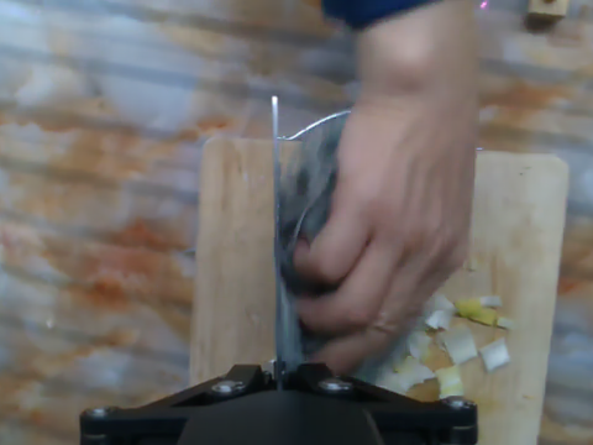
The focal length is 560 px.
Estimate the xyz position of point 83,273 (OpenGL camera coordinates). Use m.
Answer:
(-0.159, -0.038, -0.417)

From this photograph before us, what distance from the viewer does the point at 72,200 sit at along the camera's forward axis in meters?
0.41

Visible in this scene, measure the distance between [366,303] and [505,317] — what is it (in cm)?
14.1

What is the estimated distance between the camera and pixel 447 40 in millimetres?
244

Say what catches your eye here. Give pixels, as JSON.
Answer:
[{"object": "blade", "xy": [279, 247]}]

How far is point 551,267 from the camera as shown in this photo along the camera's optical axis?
35.2 cm

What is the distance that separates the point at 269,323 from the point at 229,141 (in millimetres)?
126

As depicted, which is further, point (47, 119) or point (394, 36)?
point (47, 119)

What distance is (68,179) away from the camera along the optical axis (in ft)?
1.34

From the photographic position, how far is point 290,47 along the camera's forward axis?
376mm

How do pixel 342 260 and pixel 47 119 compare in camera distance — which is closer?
pixel 342 260

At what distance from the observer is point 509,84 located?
1.179 ft

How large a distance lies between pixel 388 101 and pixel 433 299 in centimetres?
15.9

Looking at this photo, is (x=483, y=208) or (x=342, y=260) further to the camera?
(x=483, y=208)

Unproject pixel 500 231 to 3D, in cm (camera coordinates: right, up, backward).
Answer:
(12.8, -0.6, -35.3)

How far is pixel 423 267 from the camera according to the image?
0.27 meters

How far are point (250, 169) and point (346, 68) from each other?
93 millimetres

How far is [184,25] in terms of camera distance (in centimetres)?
38.5
